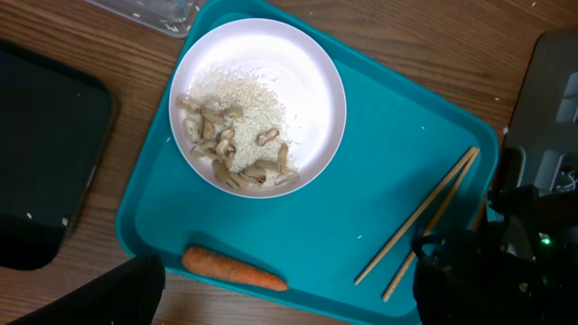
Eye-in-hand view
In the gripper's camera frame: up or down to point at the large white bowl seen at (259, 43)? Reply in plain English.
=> Judging by the wrist camera, the tool tip reaches alignment with the large white bowl seen at (259, 43) by moving up.
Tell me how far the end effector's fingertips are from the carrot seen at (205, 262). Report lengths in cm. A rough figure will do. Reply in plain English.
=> The gap from the gripper tips to the carrot seen at (205, 262) is around 24 cm.
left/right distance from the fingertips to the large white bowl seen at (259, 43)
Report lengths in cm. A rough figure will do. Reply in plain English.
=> Centering the tool tip on the large white bowl seen at (259, 43) calls for a sideways translation of 3 cm left.
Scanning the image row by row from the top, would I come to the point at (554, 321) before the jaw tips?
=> No.
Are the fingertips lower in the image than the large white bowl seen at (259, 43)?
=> Yes.
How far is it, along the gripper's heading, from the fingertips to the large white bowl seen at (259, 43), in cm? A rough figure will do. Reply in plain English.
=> Along where the gripper points, the separation between its tips and the large white bowl seen at (259, 43) is 26 cm.
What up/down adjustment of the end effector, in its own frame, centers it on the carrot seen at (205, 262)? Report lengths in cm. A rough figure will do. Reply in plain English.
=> In the gripper's own frame, the vertical correction needed to align with the carrot seen at (205, 262) is 15 cm down.
